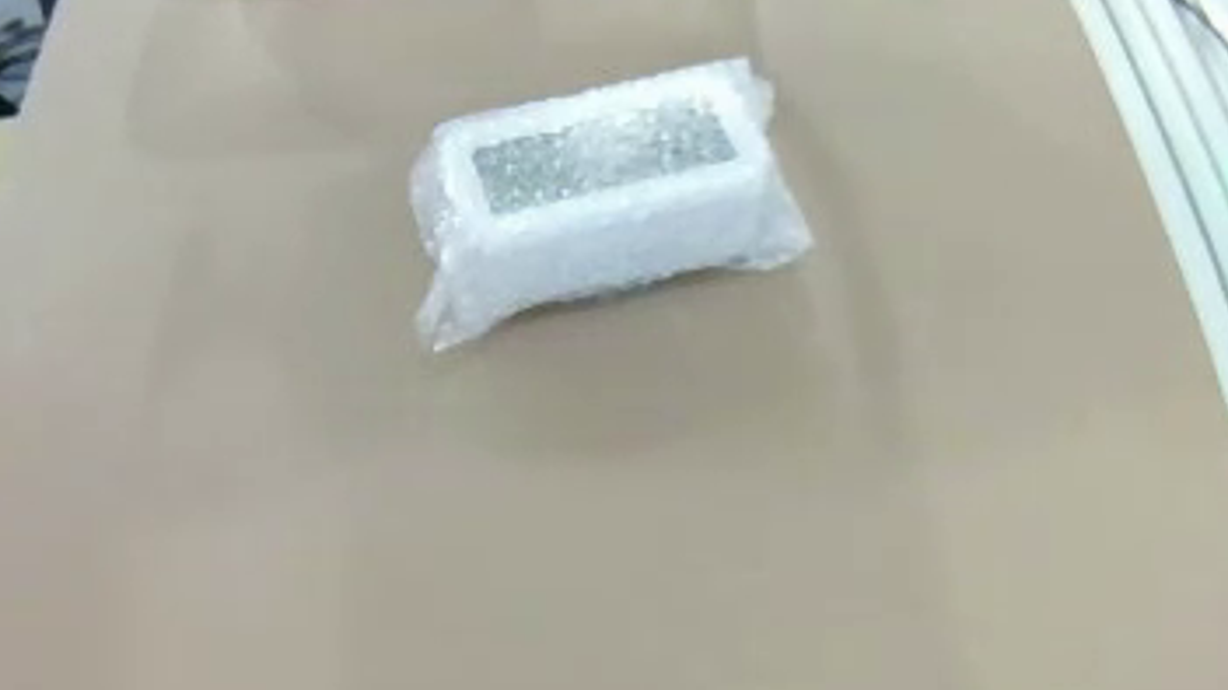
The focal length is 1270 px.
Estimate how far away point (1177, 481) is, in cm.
48.4
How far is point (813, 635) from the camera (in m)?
0.471
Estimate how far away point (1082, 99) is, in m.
0.594
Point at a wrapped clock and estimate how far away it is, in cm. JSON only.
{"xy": [603, 197], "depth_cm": 51.8}
